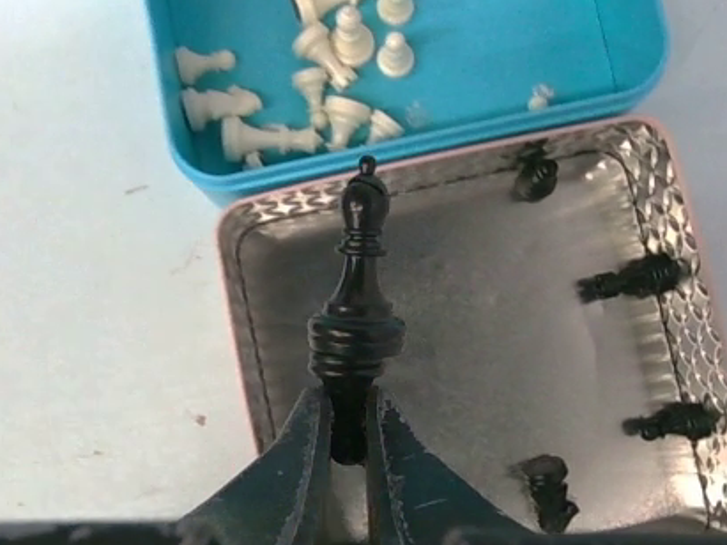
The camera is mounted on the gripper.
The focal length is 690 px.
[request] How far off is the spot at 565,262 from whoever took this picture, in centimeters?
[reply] 29.5 centimeters
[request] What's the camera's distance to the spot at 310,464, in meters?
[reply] 0.098 meters
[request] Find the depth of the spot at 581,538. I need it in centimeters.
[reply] 3.3 centimeters
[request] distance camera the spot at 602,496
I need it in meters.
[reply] 0.281 meters
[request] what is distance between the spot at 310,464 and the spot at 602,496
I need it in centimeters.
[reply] 22.2 centimeters
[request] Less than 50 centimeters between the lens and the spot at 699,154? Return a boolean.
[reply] true
